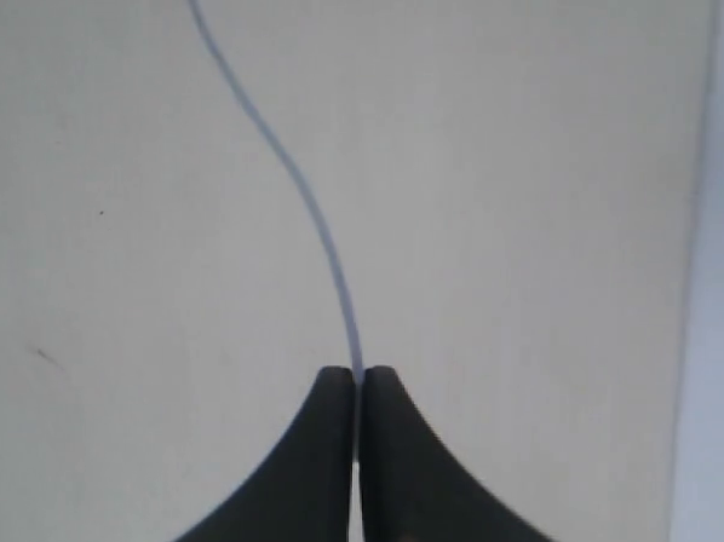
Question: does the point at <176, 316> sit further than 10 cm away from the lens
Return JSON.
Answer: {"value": true}

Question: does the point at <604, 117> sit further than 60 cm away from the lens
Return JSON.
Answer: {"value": false}

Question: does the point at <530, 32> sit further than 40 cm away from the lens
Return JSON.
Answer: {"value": false}

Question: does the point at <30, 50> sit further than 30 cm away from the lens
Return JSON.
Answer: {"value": false}

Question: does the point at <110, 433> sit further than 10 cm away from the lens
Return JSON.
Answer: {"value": true}

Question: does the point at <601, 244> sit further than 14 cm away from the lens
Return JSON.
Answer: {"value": true}

